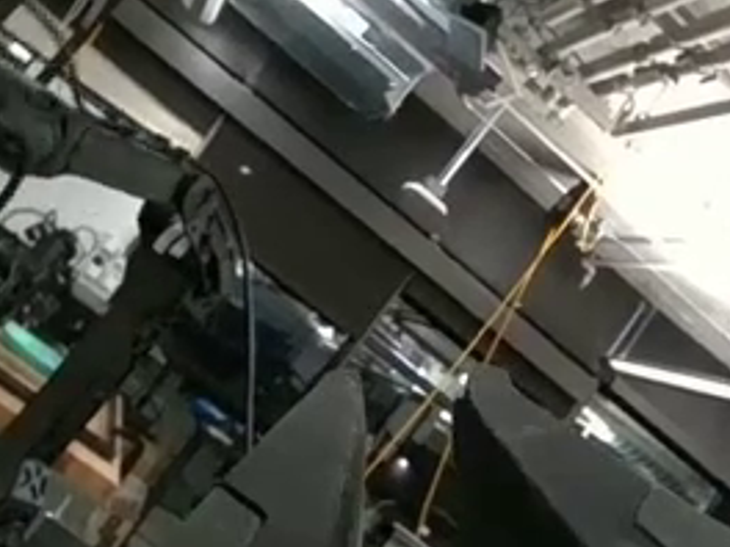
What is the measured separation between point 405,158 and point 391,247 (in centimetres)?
48.7

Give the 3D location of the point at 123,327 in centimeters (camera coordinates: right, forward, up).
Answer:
(-20.1, 73.7, -4.4)

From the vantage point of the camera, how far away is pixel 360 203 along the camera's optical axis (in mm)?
4788

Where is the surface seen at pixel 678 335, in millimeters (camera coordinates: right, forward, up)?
(1749, 5066, -346)

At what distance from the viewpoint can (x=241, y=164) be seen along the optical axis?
4692 millimetres

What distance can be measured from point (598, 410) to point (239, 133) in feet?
8.017

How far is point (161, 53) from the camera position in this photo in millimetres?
4618

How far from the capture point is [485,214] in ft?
16.120

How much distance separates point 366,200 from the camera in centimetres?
479.7

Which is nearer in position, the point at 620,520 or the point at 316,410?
the point at 620,520

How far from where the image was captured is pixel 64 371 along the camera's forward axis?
28.72 inches

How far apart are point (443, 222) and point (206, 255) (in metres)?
4.175

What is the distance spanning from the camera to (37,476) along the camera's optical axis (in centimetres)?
71.3

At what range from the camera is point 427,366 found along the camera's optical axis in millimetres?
4789

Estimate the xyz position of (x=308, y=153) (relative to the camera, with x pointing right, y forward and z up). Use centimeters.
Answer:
(-30.6, 475.2, 63.9)

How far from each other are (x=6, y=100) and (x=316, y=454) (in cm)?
48.3

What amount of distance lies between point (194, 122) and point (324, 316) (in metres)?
1.218

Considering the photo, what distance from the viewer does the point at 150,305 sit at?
73.9 cm

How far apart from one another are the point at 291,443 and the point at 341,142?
4.763 m
